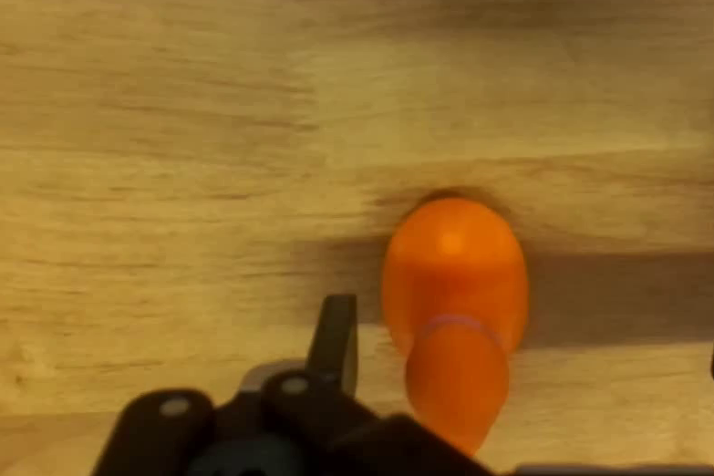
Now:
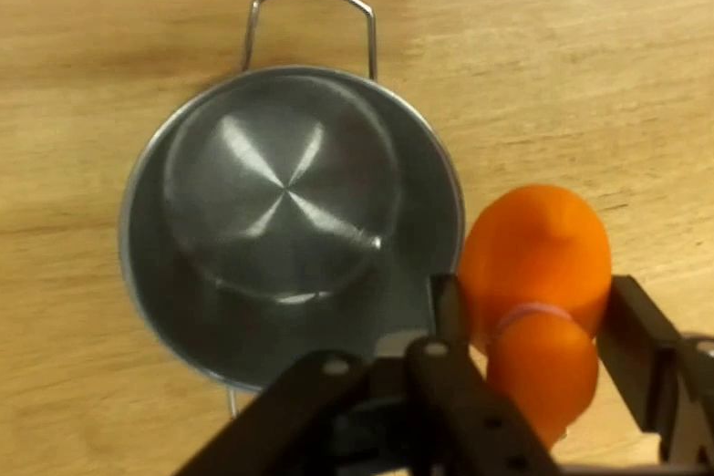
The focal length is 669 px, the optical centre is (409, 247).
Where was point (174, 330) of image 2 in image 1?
moved
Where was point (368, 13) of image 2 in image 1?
out of view
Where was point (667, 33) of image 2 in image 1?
out of view
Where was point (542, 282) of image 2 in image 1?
moved
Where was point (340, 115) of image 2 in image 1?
out of view
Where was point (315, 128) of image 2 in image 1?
out of view
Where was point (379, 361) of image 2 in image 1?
on the gripper
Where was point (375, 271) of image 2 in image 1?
out of view
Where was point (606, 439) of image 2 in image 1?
out of view
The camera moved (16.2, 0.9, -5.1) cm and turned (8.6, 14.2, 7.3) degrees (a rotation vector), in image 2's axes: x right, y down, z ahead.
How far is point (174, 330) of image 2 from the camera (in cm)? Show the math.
Match in image 1: it moved, so can't triangulate
Depth by eye ~ 19.6 cm
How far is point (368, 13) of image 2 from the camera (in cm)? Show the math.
Match in image 1: out of view, so can't triangulate
Depth by eye ~ 23.3 cm
